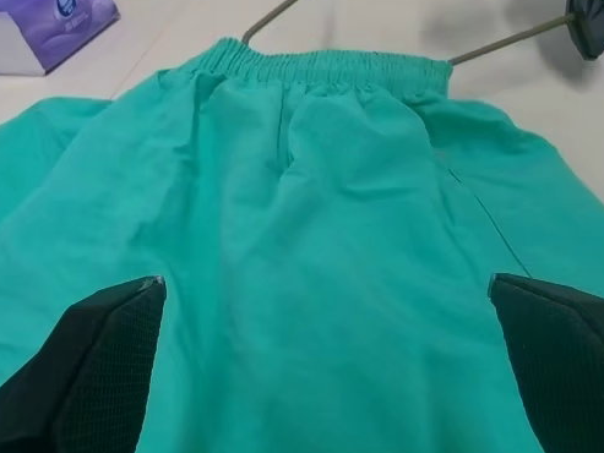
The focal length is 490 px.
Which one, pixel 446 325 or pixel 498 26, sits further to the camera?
pixel 498 26

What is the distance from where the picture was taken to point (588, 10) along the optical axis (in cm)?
24.7

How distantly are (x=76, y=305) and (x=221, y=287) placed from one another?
0.11 meters

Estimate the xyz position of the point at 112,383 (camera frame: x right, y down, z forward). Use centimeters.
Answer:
(-2.9, 2.4, 7.2)

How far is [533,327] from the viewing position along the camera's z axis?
0.09 meters

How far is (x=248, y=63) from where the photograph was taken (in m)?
0.29

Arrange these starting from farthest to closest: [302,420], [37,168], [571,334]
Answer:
[37,168] > [302,420] > [571,334]

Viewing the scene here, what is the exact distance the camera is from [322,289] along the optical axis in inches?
7.01

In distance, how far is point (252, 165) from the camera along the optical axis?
0.23 metres

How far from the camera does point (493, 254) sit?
18.4 cm

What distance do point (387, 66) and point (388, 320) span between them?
0.15 metres

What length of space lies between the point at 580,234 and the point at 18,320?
22.0cm

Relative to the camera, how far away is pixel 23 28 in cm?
42.7

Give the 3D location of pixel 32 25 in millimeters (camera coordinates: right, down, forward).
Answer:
(-244, -183, 434)

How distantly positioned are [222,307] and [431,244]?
0.08 metres

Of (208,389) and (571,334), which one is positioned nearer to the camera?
(571,334)

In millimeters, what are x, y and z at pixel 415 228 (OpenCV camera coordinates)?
(46, 1, 195)

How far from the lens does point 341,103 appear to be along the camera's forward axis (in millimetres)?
243

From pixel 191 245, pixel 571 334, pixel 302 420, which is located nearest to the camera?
pixel 571 334

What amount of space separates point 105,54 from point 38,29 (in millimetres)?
61

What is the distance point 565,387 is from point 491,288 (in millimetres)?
30

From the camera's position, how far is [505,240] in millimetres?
189

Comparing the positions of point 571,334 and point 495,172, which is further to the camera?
point 495,172
